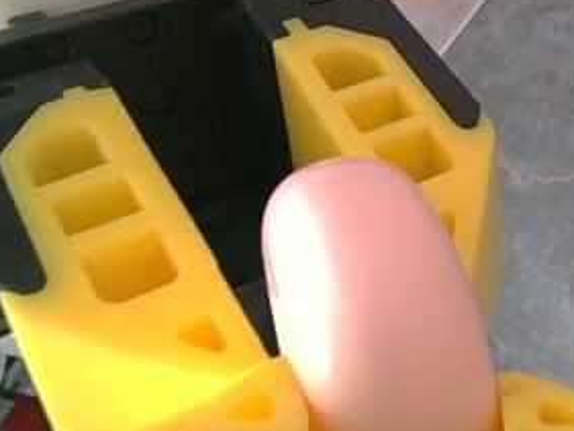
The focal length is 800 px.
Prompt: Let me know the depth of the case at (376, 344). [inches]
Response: 3.1in

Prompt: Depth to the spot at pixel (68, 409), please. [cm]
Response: 10.7cm

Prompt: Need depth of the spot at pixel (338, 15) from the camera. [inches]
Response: 5.7in

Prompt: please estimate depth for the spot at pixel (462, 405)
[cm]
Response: 7.8cm

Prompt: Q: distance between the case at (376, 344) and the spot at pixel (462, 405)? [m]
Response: 0.010m

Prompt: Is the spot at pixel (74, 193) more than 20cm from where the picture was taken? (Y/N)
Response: N

